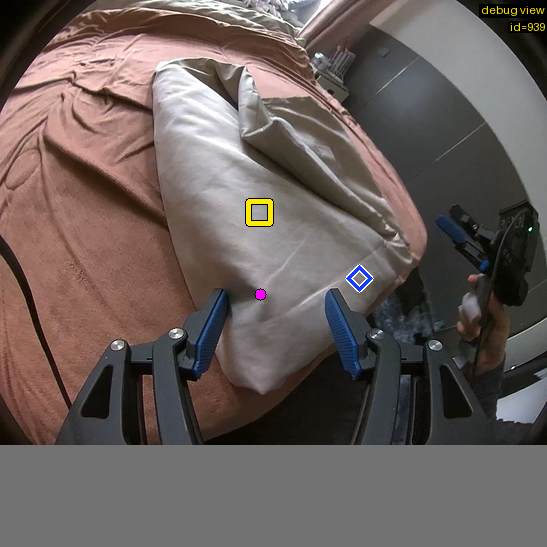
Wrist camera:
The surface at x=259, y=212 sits 13 cm from the camera.
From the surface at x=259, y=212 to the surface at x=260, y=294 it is 5 cm.
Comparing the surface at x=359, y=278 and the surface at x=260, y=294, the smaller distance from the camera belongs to the surface at x=260, y=294.
